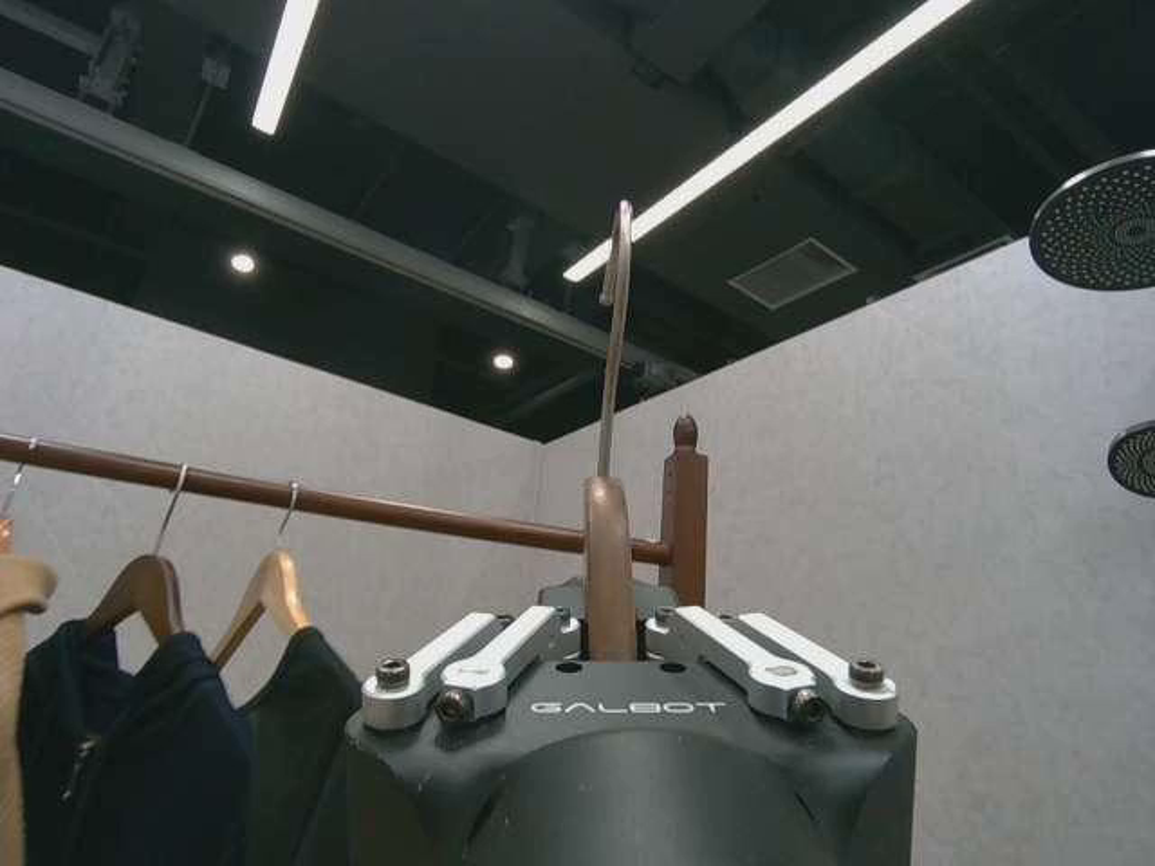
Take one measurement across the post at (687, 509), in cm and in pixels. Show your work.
True span ≈ 4.4 cm
Edges: (663, 509), (706, 510)
Span in pixels = sqrt((706 - 663)^2 + (510 - 509)^2) = 43 px
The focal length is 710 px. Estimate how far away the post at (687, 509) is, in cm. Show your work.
Distance from the camera = focal length * true span / span in pixels = 710 * 4.4 / 43 = 72.7 cm
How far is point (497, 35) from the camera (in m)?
2.899
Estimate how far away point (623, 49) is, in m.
2.885
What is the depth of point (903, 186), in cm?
344.7
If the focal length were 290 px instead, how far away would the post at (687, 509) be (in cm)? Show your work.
Distance from the camera = focal length * true span / span in pixels = 290 * 4.4 / 43 = 29.7 cm
